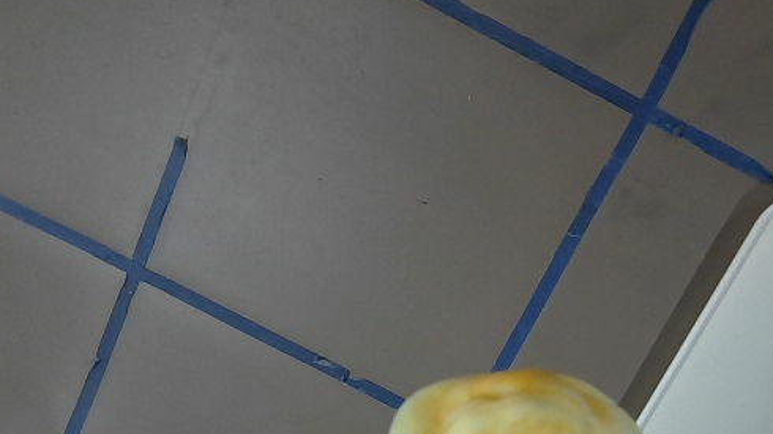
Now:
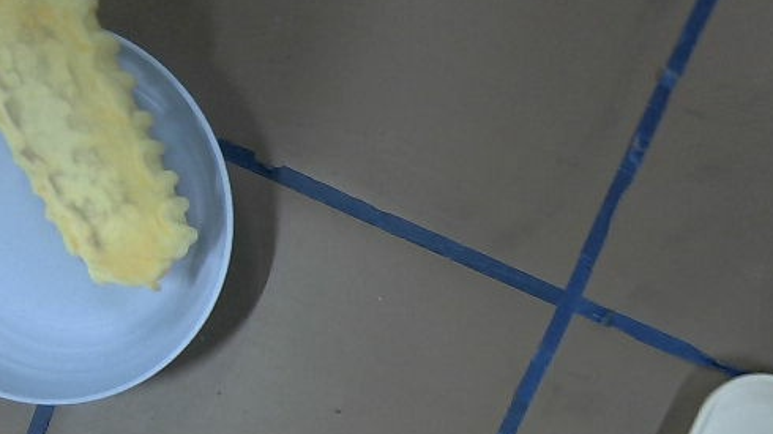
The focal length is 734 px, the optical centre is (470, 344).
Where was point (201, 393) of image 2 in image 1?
[303, 178]
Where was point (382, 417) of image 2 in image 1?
[464, 210]
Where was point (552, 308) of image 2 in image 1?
[629, 116]
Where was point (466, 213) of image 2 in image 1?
[555, 18]
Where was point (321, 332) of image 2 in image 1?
[413, 127]
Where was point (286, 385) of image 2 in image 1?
[379, 175]
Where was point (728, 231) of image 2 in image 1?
out of view
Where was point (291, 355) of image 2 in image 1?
[385, 148]
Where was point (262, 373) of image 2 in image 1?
[359, 162]
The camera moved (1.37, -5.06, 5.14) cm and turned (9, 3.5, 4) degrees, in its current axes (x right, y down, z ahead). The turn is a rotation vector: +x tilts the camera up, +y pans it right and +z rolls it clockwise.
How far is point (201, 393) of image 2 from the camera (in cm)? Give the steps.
In image 1: (303, 178)
Lens distortion: small
Corrected for the turn = (303, 178) rotated by (-9, -3.5, -4) degrees = (252, 308)
Parallax in y = 308 - 393 = -85 px
Pixels from centre = 308 - 344 = -36 px
Depth = (focal length * move down - pixels from centre * move ahead) / parallax = (734 * (-5.06) - (-36) * 5.14) / (-85) = (-3714.04 - (-185.04)) / (-85) = -3529 / (-85) = 41.5 cm
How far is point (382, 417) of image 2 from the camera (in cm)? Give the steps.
In image 1: (464, 210)
Lens distortion: small
Corrected for the turn = (464, 210) rotated by (-9, -3.5, -4) degrees = (414, 329)
Parallax in y = 329 - 417 = -88 px
Pixels from centre = 329 - 344 = -15 px
Depth = (focal length * move down - pixels from centre * move ahead) / parallax = (734 * (-5.06) - (-15) * 5.14) / (-88) = (-3714.04 - (-77.1)) / (-88) = -3636.94 / (-88) = 41.3 cm
